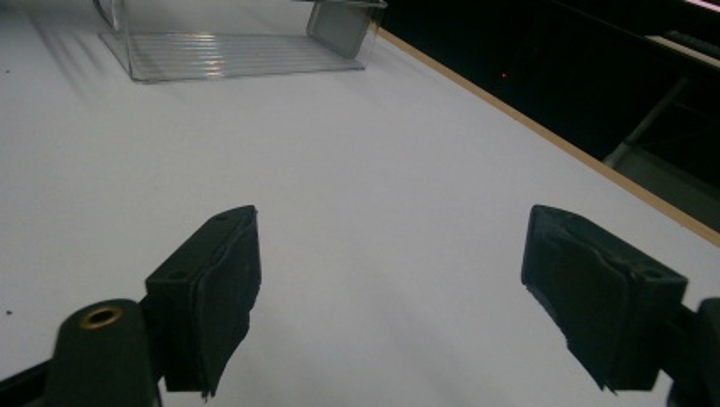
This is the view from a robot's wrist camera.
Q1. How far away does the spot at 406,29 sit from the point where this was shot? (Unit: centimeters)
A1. The camera is 149.6cm from the spot at 406,29.

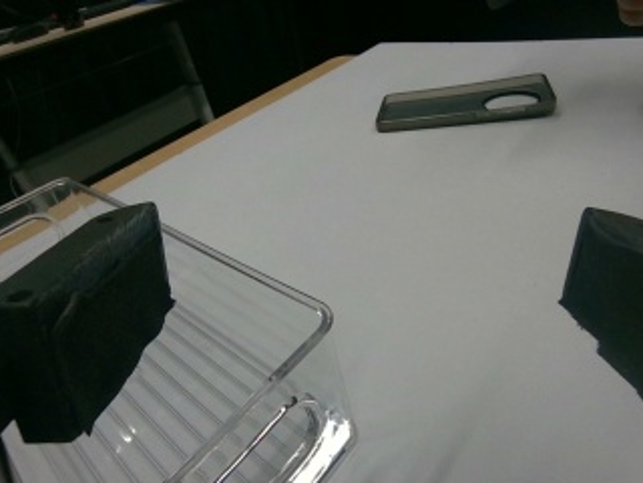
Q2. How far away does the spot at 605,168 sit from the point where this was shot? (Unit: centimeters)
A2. The camera is 30.6cm from the spot at 605,168.

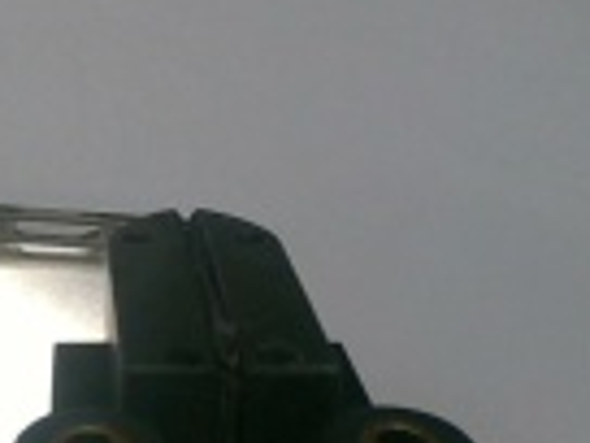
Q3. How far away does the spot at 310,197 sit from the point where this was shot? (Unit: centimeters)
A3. The camera is 19.4cm from the spot at 310,197.

